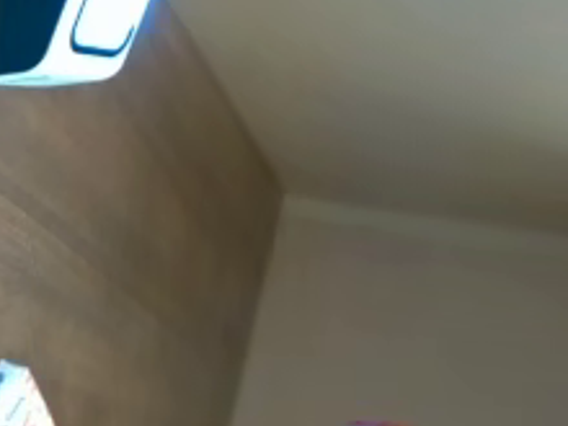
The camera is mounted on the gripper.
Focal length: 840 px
Operator: For this image, is the spot at column 321, row 272 less than 90 cm away from the camera? Return a boolean.
Robot: False
Operator: Has the spot at column 442, row 249 got more than 200 cm of space between it and the camera? Return a boolean.
Robot: False
Operator: Estimate the real-world distance between the spot at column 442, row 249 and the spot at column 321, row 272. Answer in a sentence.
Robot: The distance from the spot at column 442, row 249 to the spot at column 321, row 272 is 15.8 cm.
Operator: I wonder if the spot at column 264, row 339 is further away from the camera than the spot at column 334, row 68. Return a boolean.
Robot: True
Operator: The spot at column 375, row 76 is it farther from camera than the spot at column 120, row 109? Return a boolean.
Robot: True
Operator: Now find how far the spot at column 120, row 109 is from the spot at column 375, row 76. Answer in a sentence.
Robot: distance from the spot at column 375, row 76 to the spot at column 120, row 109 is roughly 24.7 cm
Operator: What's the depth to the spot at column 525, row 135? Answer in a sentence.
Robot: The depth of the spot at column 525, row 135 is 82.8 cm.
